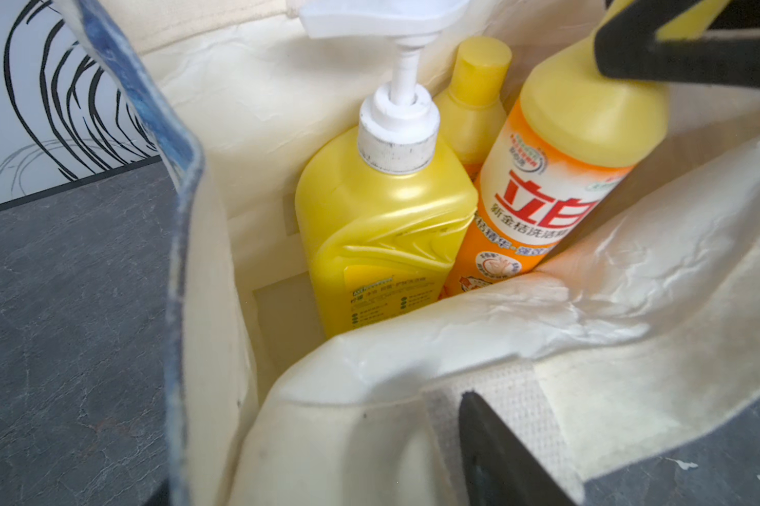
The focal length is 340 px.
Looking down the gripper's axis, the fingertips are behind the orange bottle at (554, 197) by 7.0 cm.
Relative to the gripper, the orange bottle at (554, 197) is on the right.
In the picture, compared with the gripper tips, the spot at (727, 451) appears lower.
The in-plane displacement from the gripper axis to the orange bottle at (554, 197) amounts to 8.4 cm to the right and 2.7 cm up.
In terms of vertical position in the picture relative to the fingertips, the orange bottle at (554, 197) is further up.
